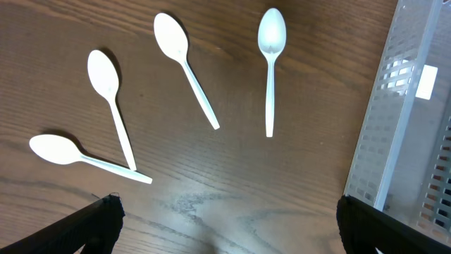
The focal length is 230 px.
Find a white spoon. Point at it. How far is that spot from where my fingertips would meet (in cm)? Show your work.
Where the fingertips would meet: pixel (225, 208), depth ≈ 9.5 cm
White spoon: pixel (102, 73), depth ≈ 30.6 cm
Forward = object depth − fingertip depth = 30.6 − 9.5 = 21.1 cm
Right of the fingertips ≈ -16.7 cm
Down from the fingertips ≈ -10.6 cm
Distance = √(forward² + right² + down²) = √(21.1² + (-16.7)² + (-10.6)²) = 28.9 cm
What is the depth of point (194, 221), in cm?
32.2
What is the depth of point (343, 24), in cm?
31.0
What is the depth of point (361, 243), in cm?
8.1
